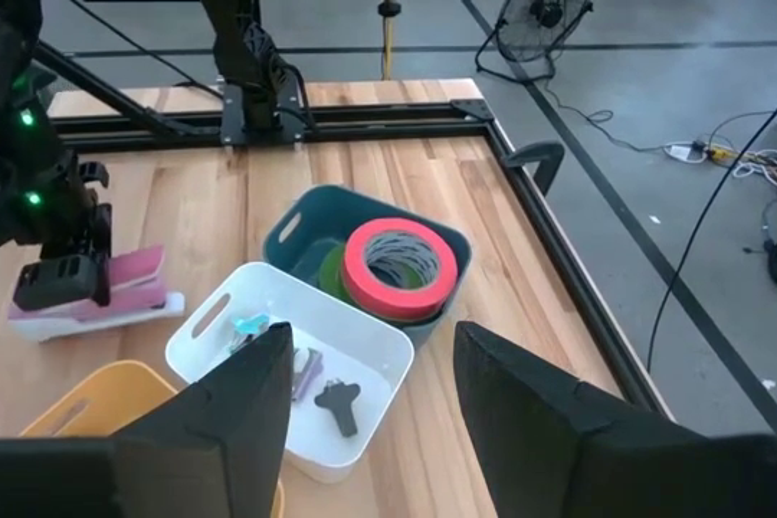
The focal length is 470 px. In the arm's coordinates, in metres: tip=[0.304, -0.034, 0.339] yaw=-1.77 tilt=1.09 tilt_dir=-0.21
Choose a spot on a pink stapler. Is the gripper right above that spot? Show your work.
Pink stapler: pixel (138, 294)
Spot straight below the gripper: below the image
Offset right in the image ≈ -0.202 m
Offset up in the image ≈ 0.233 m
Image right, in the arm's axes = (cos(yaw), sin(yaw)) = (cos(-1.77), sin(-1.77)) = (-0.198, -0.980)
Image up, in the arm's axes = (-sin(yaw), cos(yaw)) = (0.980, -0.198)
Move = offset right · image right + offset up · image up = -0.202 · (-0.198, -0.980) + 0.233 · (0.980, -0.198) = (0.268, 0.152) m
Target = tip + move = (0.304, -0.034) + (0.268, 0.152) = (0.572, 0.118) m
Length of the move = √(0.268² + 0.152²) = 0.308 m
Lined up (within 0.02 m)? 0.308 ≥ 0.02, so no
